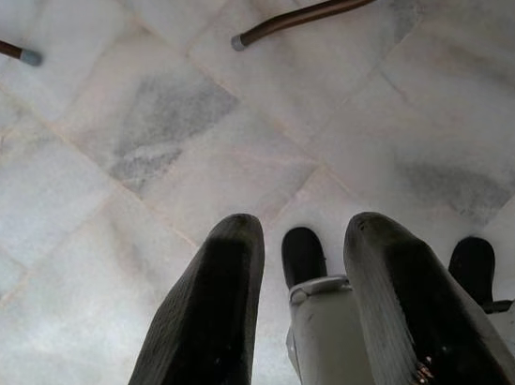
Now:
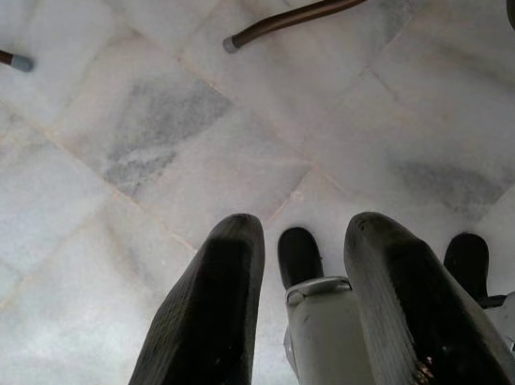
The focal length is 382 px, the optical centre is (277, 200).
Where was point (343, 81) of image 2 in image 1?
[351, 81]
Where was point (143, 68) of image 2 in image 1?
[150, 65]
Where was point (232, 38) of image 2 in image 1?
[240, 37]
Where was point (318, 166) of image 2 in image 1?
[324, 166]
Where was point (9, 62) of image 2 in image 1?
[18, 56]
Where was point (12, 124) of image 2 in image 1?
[20, 118]
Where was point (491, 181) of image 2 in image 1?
[498, 184]
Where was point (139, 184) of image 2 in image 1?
[144, 180]
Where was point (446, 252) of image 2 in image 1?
[451, 255]
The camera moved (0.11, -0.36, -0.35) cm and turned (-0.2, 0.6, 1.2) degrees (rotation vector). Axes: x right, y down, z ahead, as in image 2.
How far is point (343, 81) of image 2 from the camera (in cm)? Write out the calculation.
Same point in image 1: (351, 81)
Lens distortion: small
Corrected for the turn = (351, 81) rotated by (0.2, -0.6, -1.2) degrees = (344, 78)
Shift in y = 78 - 81 = -3 px, too small to triangulate
Depth by eye ≈ 68.8 cm
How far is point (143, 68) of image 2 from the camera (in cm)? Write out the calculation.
Same point in image 1: (150, 65)
Lens distortion: small
Corrected for the turn = (150, 65) rotated by (0.2, -0.6, -1.2) degrees = (143, 66)
Shift in y = 66 - 68 = -2 px, too small to triangulate
Depth by eye ≈ 70.0 cm
